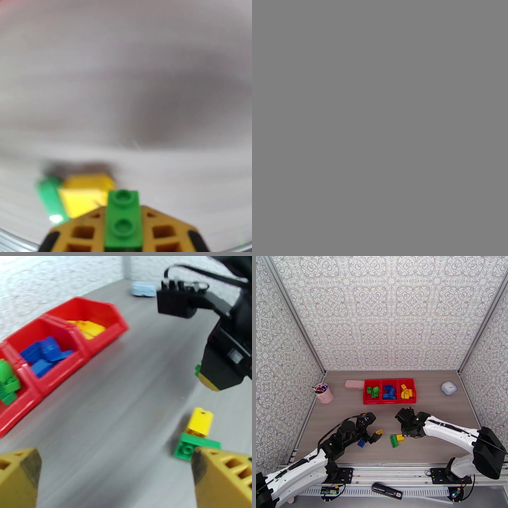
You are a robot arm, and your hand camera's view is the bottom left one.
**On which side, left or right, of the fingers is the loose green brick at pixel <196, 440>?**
Right

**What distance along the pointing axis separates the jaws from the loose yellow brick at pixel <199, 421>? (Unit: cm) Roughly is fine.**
11 centimeters

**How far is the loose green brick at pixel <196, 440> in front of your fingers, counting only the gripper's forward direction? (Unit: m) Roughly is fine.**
0.08 meters

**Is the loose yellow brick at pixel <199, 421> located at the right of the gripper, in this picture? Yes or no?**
Yes

